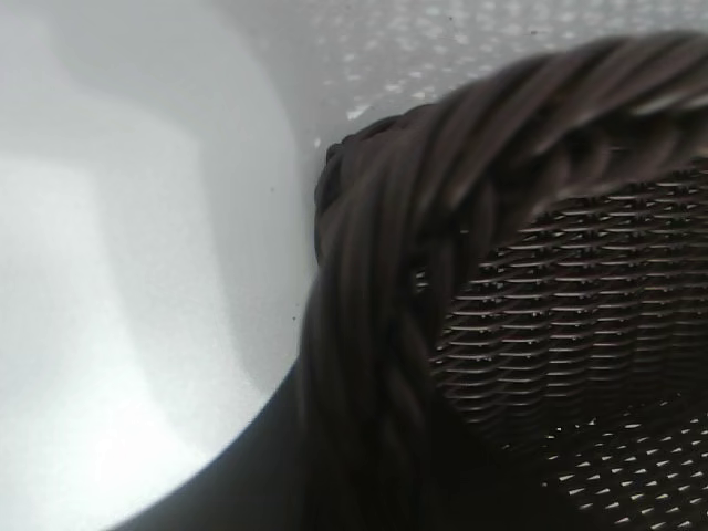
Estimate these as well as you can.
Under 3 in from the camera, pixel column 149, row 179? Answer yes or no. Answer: No
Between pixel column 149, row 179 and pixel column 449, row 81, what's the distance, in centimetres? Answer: Around 8.7 cm
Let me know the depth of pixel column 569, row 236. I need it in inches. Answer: Around 7.9 in
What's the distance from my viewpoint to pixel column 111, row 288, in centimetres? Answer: Around 16.2 cm
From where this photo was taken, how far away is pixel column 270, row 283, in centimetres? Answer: Around 17.2 cm
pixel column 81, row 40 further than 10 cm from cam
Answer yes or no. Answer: Yes
